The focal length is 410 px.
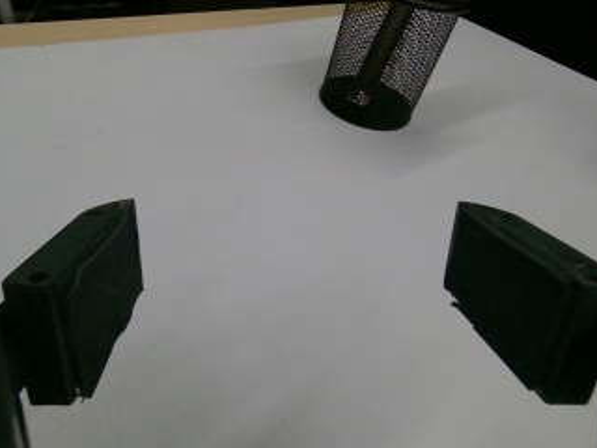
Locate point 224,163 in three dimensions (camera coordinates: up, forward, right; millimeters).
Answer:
(40, 264, -49)

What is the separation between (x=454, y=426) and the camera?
17.6 centimetres

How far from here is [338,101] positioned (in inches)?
13.16

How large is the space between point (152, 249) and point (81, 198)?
5.4 centimetres

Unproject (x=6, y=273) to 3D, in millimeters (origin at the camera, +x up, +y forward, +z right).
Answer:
(-22, 173, -132)

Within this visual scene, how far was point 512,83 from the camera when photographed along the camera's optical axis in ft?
1.59

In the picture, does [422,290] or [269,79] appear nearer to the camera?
[422,290]

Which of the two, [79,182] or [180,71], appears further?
[180,71]

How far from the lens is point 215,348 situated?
173 mm

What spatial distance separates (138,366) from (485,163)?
0.991 feet

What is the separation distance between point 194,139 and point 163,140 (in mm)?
22

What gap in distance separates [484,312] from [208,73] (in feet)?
1.04

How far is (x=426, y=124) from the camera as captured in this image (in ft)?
1.20

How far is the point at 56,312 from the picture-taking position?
0.211ft

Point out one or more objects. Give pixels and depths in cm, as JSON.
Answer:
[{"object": "cup", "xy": [385, 56], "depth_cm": 29.8}]

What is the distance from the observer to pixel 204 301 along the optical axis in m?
0.19

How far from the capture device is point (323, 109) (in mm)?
346

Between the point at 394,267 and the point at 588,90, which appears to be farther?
the point at 588,90
